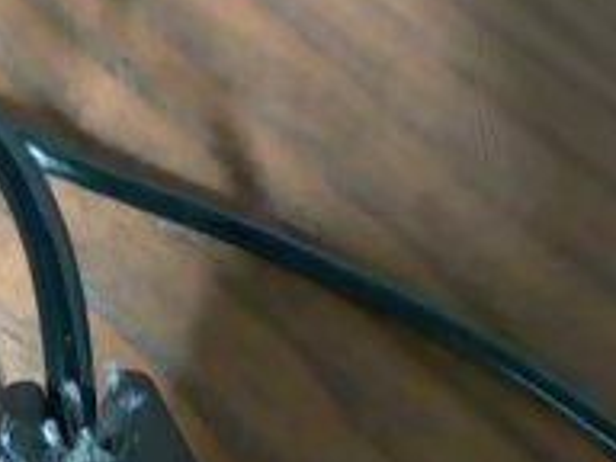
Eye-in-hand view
depth of pixel 357,190
[metres] Answer in JSON.
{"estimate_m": 0.150}

distance from camera to pixel 502,17 in metres? Answer in JSON.
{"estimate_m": 0.158}

How far back from the lens is pixel 457,133 in metres? Answer in JSON.
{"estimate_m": 0.154}

